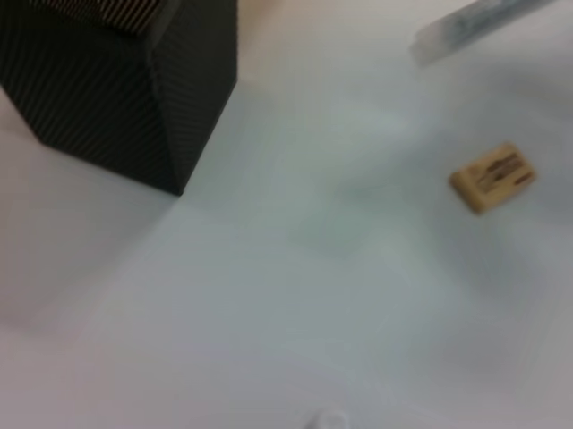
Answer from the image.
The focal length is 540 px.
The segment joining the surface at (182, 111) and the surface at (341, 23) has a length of 12.6 cm.
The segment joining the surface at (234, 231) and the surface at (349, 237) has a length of 5.2 cm.
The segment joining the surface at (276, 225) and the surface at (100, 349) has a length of 9.0 cm.
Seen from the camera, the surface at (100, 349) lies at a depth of 22.4 cm.
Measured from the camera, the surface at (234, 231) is 24.5 cm away.
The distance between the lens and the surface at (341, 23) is 28.9 cm.
